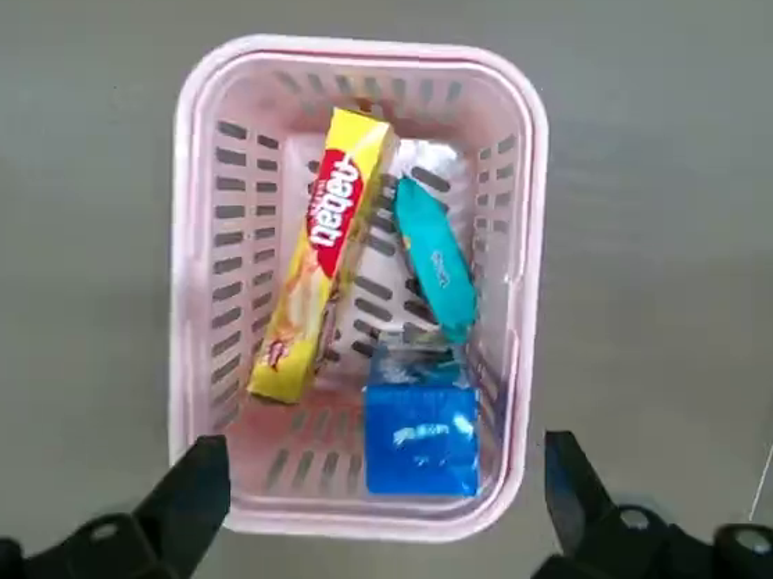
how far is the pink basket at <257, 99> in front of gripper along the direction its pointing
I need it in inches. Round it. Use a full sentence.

The remaining forward travel before the fingers are even with the pink basket at <257, 99> is 8 in.

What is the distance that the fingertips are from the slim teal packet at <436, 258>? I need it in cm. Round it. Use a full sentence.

The distance separating the slim teal packet at <436, 258> from the fingertips is 25 cm.

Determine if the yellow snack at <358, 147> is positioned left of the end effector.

yes

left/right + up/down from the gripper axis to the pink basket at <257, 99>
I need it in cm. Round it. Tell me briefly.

You'd move 10 cm to the left and 13 cm up.

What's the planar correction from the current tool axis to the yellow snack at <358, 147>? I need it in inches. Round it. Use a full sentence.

The gripper should go 1 in to the left and 4 in up.

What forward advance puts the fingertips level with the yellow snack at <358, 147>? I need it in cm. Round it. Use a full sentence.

The axial distance from the jaws to the yellow snack at <358, 147> is 20 cm.

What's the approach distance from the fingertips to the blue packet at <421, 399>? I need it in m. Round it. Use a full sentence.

Only counting the approach direction, the blue packet at <421, 399> is forward of the fingertip plane by 0.12 m.

